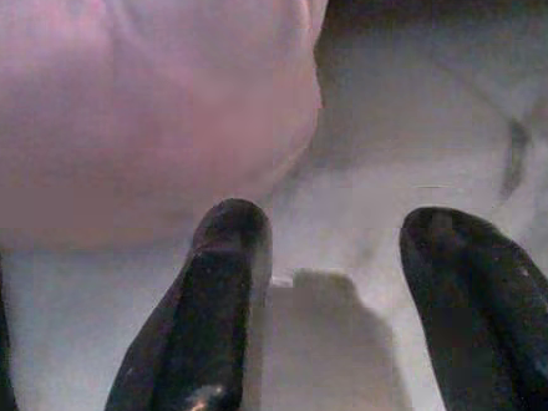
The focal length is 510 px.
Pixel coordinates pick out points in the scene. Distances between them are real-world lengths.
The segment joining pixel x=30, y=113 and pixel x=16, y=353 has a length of 40 cm.
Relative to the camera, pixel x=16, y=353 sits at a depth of 57 cm.
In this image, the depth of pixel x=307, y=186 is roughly 60 cm.
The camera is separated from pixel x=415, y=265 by 9 cm.
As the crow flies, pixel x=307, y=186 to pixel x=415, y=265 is 51 cm.
